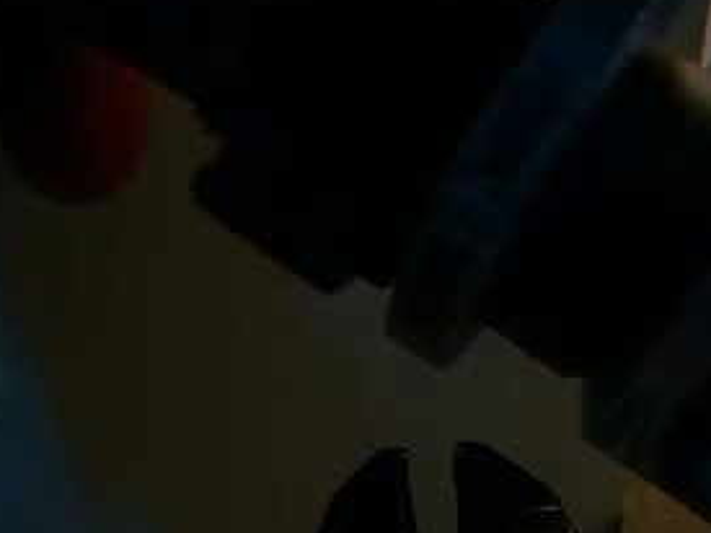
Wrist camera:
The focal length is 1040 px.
Report the depth value at the spot at (701, 482). I need it in mm. Leave out the unit.
128
Report the depth value at the spot at (526, 516). I need it in mm. Leave out the unit.
90
Report the depth value at the spot at (621, 438). I need it in mm. Leave out the unit.
133
Report the depth value at the spot at (699, 379). I need it in mm. Leave out the unit.
125
If I drew a straight line from the spot at (701, 482) to the spot at (526, 516), how long would it be, in mm? Leave out the unit.
48
